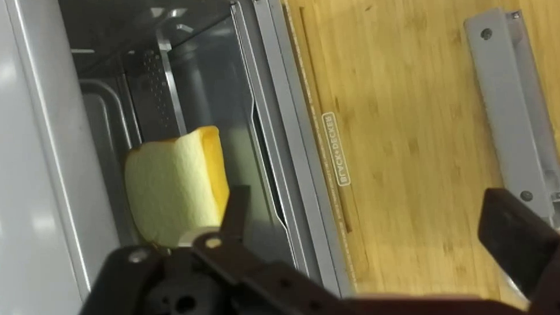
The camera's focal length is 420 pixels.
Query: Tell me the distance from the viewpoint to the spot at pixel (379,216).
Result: 408 mm
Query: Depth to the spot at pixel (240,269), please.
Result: 101 mm
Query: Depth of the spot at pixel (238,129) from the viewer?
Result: 411 mm
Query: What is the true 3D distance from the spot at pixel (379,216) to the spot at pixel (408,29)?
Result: 174 mm
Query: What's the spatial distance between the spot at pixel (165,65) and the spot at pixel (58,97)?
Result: 177 mm
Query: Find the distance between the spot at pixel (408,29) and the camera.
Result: 356 mm
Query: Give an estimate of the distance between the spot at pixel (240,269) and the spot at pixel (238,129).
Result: 316 mm
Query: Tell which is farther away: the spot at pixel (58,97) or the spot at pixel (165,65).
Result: the spot at pixel (165,65)
